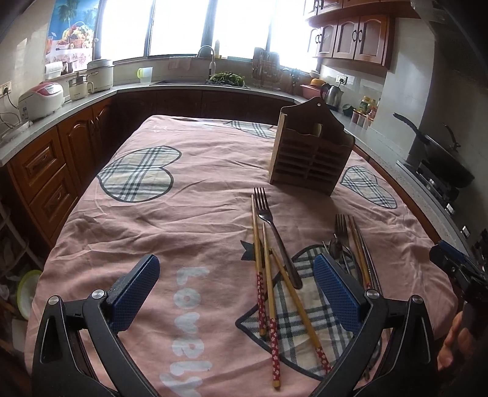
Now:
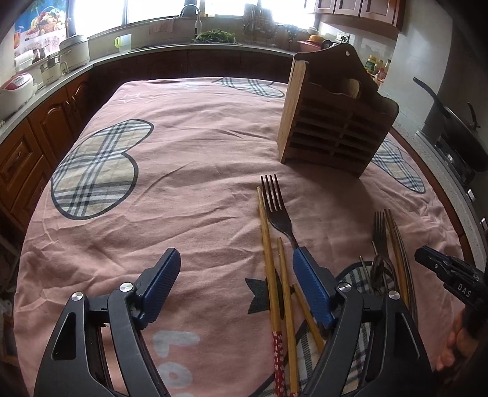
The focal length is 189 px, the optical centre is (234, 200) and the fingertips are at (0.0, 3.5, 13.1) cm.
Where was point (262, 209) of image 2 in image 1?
[254, 207]
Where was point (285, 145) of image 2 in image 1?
[272, 171]
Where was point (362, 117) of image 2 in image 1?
[327, 149]
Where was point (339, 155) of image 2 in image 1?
[311, 178]
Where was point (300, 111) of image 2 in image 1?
[281, 147]
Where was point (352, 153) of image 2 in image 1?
[321, 176]
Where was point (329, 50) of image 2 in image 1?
[305, 103]
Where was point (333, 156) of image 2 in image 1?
[307, 179]
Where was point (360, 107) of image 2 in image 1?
[324, 143]
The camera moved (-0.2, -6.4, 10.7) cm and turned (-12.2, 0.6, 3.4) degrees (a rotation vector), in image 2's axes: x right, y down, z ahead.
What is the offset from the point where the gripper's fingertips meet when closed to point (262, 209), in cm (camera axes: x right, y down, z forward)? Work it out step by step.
In image 1: (254, 207)
Lens distortion: small
With the camera's turn undone = (254, 207) rotated by (12.2, -0.6, -3.4) degrees = (251, 165)
Shift in y = 165 − 209 = -44 px
Pixels from centre = 165 − 200 = -35 px
Depth = (focal length × move down − pixels from centre × move ahead) ÷ shift = (189 × (-6.4) − (-35) × 10.7) ÷ (-44) = (-1209.6 − (-374.5)) ÷ (-44) = -835.1 ÷ (-44) = 19.0 cm
Right of the camera = (x − centre x) × depth ÷ focal length = (262 − 234) × 19.0 ÷ 189 = 2.8 cm
Down from the camera = (y − centre y) × depth ÷ focal length = (209 − 200) × 19.0 ÷ 189 = 0.9 cm
From the fingertips = (right, down, depth) − fingertips = (2.8, 0.9, 19.0) − (0.0, 3.5, 13.1) = (2.8, -2.6, 5.9) cm
Between the fingers? no
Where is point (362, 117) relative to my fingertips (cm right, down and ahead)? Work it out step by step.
In image 1: (327, 149)
Lens distortion: too large to triangulate
Estimated depth ≈ 17.9 cm
Right of the camera ≈ 16.0 cm
Down from the camera ≈ -10.3 cm
From the fingertips = (right, down, depth) − fingertips = (16.0, -10.3, 17.9) − (0.0, 3.5, 13.1) = (16.0, -13.8, 4.8) cm
Between the fingers? no
